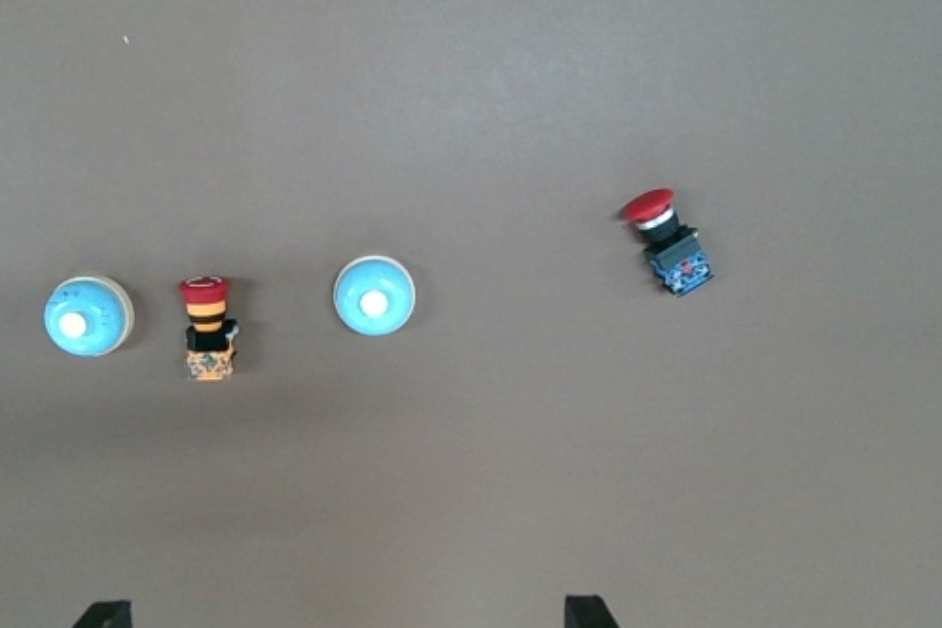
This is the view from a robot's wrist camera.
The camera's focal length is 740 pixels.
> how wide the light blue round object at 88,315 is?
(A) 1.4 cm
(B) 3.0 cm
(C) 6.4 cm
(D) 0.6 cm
C
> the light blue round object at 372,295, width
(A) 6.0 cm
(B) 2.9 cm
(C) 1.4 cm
A
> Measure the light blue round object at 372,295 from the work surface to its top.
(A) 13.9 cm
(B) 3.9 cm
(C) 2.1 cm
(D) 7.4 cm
B
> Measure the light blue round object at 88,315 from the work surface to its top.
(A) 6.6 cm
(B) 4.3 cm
B
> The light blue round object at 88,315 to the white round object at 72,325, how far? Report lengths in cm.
1.3 cm
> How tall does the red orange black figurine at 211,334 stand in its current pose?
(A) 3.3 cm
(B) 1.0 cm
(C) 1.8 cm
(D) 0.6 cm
A
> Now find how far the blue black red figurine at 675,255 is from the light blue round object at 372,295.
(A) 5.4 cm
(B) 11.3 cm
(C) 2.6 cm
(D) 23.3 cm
D
